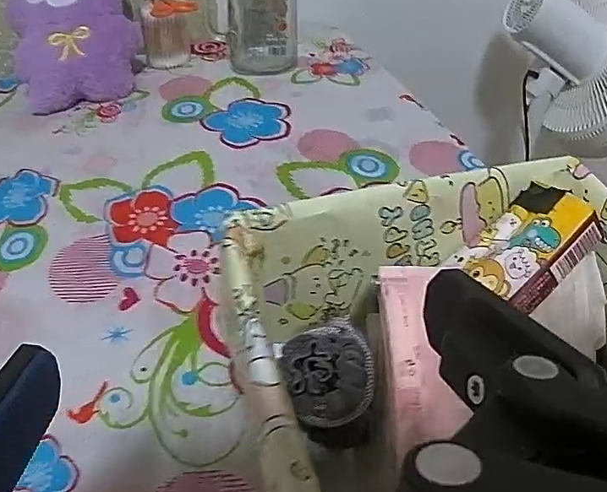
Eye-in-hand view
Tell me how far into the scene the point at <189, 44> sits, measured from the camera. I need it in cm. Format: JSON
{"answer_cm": 58.2}
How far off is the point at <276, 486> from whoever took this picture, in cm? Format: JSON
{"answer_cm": 14.2}
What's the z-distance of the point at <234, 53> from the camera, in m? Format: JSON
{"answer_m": 0.539}
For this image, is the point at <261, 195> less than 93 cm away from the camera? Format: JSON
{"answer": true}
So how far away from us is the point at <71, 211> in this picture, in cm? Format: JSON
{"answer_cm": 37.0}
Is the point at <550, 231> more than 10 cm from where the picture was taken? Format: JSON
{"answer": true}
